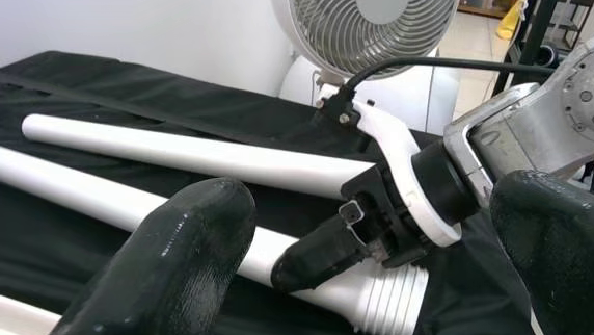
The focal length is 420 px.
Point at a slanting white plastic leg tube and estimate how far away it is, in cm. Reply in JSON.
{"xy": [305, 173], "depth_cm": 32.2}
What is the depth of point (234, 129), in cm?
44.1
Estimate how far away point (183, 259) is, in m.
0.07
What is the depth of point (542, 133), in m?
0.21
